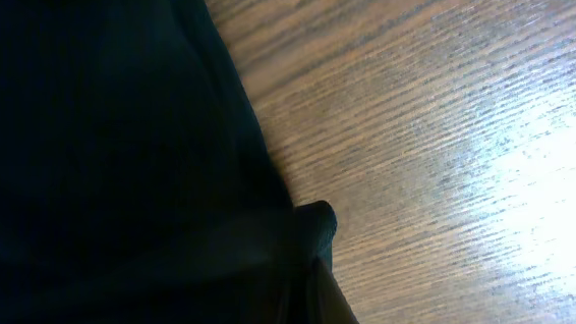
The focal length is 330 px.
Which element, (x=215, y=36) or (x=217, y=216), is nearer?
(x=215, y=36)

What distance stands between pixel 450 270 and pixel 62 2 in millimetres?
170

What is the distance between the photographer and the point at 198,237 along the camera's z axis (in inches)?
5.33

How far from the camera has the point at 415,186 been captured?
0.388ft

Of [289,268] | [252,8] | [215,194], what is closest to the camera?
[289,268]

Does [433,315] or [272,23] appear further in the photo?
[433,315]

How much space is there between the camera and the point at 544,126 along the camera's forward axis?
10.5 cm

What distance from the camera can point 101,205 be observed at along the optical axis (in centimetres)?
13.7

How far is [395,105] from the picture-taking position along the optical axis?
4.31 inches

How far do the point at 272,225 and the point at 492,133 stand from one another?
0.275ft

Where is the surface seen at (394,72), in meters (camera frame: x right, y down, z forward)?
(0.035, -0.029, 0.106)

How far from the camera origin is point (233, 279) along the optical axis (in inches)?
5.55

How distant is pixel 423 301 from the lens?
134 millimetres

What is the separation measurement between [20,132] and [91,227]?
0.151 feet

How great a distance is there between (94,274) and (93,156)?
5.7cm

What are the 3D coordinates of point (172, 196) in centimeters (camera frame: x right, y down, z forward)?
(-4.5, 1.3, 13.1)

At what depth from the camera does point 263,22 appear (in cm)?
10.6

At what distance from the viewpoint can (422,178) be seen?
11.7 centimetres

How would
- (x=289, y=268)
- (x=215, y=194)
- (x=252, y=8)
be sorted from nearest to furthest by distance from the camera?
1. (x=289, y=268)
2. (x=252, y=8)
3. (x=215, y=194)

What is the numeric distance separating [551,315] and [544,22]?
0.111 meters

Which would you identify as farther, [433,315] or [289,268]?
[433,315]

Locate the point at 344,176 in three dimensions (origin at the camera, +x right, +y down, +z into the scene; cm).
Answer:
(2.1, 0.5, 12.1)

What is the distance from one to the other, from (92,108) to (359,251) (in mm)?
116
